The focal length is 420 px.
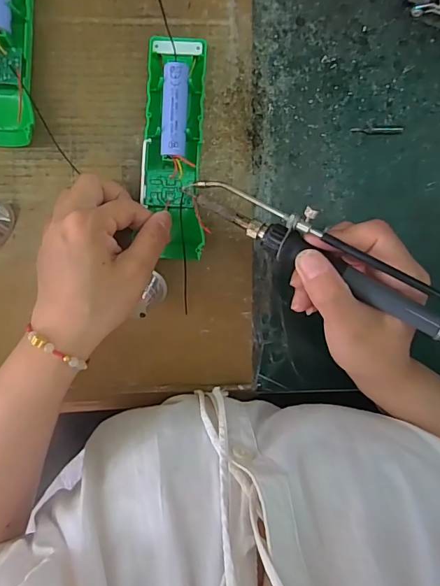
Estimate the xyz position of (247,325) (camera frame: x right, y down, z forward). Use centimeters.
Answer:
(2.1, 2.4, 34.3)

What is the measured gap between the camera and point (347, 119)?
328mm

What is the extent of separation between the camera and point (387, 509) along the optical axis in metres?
0.23

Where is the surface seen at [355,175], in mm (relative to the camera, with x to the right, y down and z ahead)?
(107, -96, 337)

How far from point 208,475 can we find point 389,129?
28.1 centimetres

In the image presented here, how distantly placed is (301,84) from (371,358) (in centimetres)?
20.9

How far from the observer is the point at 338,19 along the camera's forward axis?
0.31m

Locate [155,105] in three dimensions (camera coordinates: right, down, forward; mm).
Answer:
(-47, -137, 290)

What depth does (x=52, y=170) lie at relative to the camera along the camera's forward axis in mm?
307

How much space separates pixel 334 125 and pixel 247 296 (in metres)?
0.15

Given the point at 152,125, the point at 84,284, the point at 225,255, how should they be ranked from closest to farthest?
the point at 84,284, the point at 152,125, the point at 225,255

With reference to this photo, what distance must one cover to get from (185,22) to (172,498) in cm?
31.6

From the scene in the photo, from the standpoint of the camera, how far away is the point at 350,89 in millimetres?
323

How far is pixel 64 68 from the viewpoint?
0.29m

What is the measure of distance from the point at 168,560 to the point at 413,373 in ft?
0.62

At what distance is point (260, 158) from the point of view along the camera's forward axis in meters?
0.33

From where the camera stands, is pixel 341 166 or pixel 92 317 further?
pixel 341 166

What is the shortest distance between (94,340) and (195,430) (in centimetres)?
8.3

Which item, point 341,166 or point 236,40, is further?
point 341,166

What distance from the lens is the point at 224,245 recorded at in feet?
1.08

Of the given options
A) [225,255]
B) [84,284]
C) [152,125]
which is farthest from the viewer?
[225,255]

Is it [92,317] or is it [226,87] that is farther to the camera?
[226,87]

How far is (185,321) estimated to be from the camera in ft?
1.10
